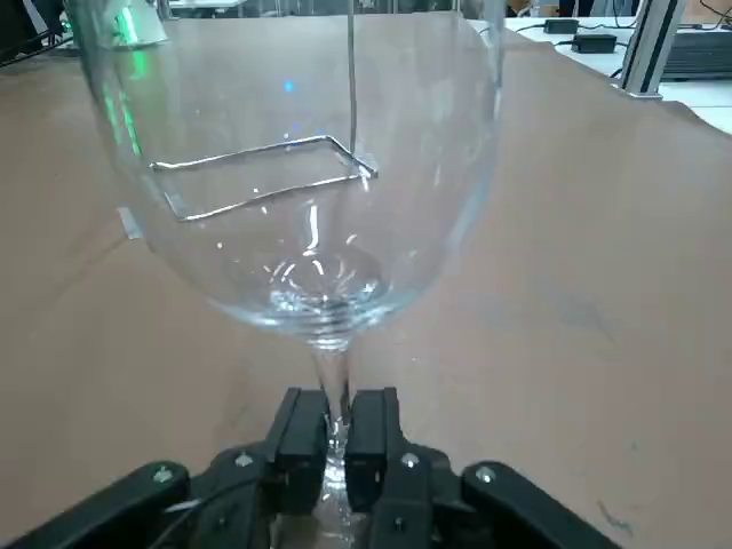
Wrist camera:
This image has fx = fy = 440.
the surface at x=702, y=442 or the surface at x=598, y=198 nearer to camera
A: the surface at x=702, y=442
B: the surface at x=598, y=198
A

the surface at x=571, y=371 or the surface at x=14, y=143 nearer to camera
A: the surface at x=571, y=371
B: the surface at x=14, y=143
A

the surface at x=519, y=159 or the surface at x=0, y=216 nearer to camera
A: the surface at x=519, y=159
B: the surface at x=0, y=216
B

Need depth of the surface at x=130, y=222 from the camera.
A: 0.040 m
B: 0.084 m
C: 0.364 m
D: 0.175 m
C

